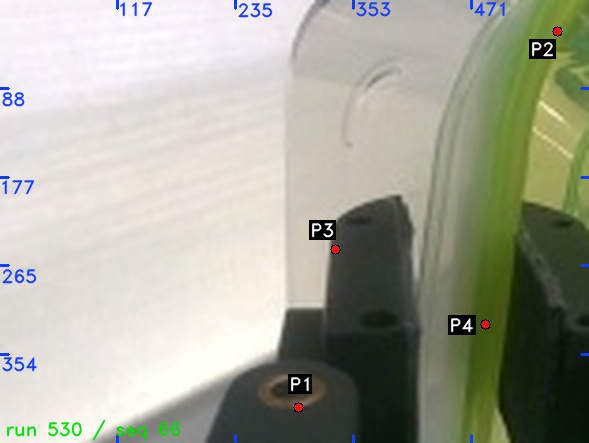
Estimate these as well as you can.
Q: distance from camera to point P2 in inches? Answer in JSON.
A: {"answer_in": 3.9}
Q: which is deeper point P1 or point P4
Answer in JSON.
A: {"answer": "point P4"}
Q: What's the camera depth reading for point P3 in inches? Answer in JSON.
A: {"answer_in": 4.0}
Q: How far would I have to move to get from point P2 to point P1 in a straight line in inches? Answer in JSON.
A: {"answer_in": 2.2}
